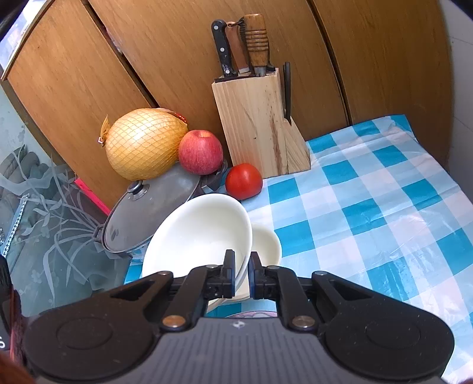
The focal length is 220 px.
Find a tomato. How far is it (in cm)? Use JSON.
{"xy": [244, 183], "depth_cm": 39.1}
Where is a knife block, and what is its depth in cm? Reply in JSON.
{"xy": [262, 139], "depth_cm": 38.3}
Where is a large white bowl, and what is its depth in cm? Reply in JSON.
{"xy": [210, 224], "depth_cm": 19.6}
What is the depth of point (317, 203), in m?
0.341
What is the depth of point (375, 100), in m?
0.383
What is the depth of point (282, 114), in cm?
34.2
